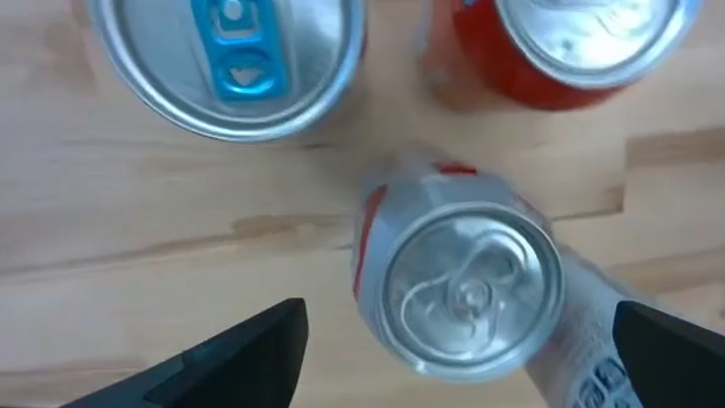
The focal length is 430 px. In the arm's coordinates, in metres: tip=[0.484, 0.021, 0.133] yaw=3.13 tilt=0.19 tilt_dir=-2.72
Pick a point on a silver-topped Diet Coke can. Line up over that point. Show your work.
Silver-topped Diet Coke can: pixel (462, 295)
Spot straight below the gripper: (454, 304)
Gap right in the image ≈ 0.003 m
Gap up in the image ≈ 0.003 m
Image right, in the arm's axes = (cos(yaw), sin(yaw)) = (cos(3.13), sin(3.13)) = (-1.000, 0.012)
Image up, in the arm's axes = (-sin(yaw), cos(yaw)) = (-0.012, -1.000)
Move = gap right × image right + gap up × image up = 0.003 × (-1.000, 0.012) + 0.003 × (-0.012, -1.000) = (-0.003, -0.003) m
Goal = tip + move = (0.484, 0.021) + (-0.003, -0.003) = (0.481, 0.018) m
Length of the move = √((-0.003)² + (-0.003)²) = 0.004 m
Lined up already (within 0.02 m)? 0.004 < 0.02, so yes
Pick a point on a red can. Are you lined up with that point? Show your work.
Red can: pixel (579, 47)
Spot straight below the gripper: (454, 304)
Gap right in the image ≈ 0.029 m
Gap up in the image ≈ 0.065 m
Image right, in the arm's axes = (cos(yaw), sin(yaw)) = (cos(3.13), sin(3.13)) = (-1.000, 0.012)
Image up, in the arm's axes = (-sin(yaw), cos(yaw)) = (-0.012, -1.000)
Move = gap right × image right + gap up × image up = 0.029 × (-1.000, 0.012) + 0.065 × (-0.012, -1.000) = (-0.030, -0.065) m
Goal = tip + move = (0.484, 0.021) + (-0.030, -0.065) = (0.454, -0.044) m
Length of the move = √((-0.030)² + (-0.065)²) = 0.072 m
Lined up (within 0.02 m)? 0.072 ≥ 0.02, so no
